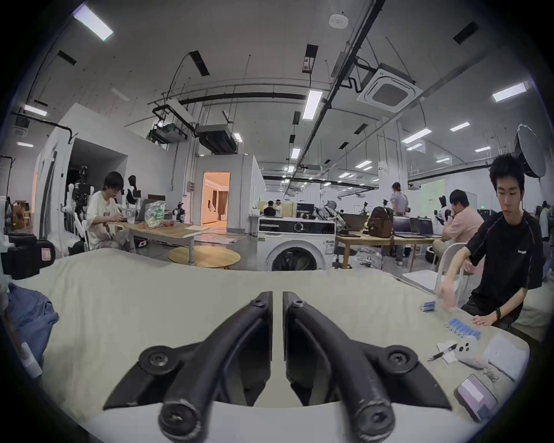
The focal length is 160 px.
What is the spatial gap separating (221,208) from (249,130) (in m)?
4.148

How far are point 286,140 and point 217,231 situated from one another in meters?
5.645

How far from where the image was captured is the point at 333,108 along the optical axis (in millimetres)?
5210

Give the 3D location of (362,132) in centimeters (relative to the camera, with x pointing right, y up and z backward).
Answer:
(420.1, 439.6, -659.1)

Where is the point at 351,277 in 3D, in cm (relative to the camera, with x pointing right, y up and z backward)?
(40.2, -30.0, -79.3)

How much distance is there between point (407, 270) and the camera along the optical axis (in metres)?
2.317

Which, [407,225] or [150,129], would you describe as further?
[150,129]

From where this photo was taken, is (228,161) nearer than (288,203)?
Yes

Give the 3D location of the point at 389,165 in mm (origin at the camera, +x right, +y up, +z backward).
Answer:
(4431, 2199, -5259)

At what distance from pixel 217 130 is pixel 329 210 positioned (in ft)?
15.165

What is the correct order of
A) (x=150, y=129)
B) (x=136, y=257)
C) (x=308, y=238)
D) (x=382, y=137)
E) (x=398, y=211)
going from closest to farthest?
(x=136, y=257) → (x=308, y=238) → (x=398, y=211) → (x=150, y=129) → (x=382, y=137)

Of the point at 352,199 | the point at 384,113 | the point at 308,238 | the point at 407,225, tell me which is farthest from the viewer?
the point at 352,199

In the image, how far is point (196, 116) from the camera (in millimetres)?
4735

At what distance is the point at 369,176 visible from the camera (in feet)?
24.320

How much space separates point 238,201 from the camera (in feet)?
20.001

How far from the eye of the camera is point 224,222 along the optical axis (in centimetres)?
652.7

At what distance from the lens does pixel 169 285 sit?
21.91 inches

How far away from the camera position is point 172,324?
0.336 m

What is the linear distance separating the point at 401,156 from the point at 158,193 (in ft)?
30.544

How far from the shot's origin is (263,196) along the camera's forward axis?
7.783m

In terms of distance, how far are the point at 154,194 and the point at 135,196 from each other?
2.187 metres

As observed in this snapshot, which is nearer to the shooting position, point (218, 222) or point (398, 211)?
point (398, 211)

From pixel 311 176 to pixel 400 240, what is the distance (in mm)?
7345
